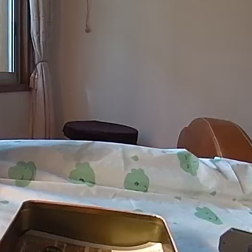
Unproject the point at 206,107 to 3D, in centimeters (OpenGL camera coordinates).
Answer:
(73.8, 20.0, -260.6)

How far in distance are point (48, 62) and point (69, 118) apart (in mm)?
569

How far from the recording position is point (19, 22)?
7.366 feet

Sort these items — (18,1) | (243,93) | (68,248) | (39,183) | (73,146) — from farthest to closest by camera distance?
(243,93) → (18,1) → (73,146) → (39,183) → (68,248)

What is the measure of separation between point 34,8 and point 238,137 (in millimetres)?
1784

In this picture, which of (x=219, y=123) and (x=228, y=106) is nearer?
(x=219, y=123)

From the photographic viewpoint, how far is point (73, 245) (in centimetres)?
28.0

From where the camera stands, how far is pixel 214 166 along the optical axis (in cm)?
55.9

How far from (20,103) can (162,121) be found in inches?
48.75

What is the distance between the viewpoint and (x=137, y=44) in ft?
8.542

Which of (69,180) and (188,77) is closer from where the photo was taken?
(69,180)

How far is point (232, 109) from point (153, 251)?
2517 mm

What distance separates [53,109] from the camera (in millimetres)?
2621

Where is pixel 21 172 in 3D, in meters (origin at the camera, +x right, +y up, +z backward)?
(-0.161, -0.071, -0.427)

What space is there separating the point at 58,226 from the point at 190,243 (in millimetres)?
165

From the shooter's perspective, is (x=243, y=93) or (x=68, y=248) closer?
(x=68, y=248)

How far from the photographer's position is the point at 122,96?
266.7 cm

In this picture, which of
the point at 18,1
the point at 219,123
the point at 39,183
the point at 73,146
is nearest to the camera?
the point at 39,183

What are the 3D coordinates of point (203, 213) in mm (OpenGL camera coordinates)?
(130, -127, -447)

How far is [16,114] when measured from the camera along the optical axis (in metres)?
2.175

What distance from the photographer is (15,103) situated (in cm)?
215.2

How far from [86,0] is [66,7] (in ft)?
0.663

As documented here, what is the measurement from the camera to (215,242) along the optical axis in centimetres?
34.5
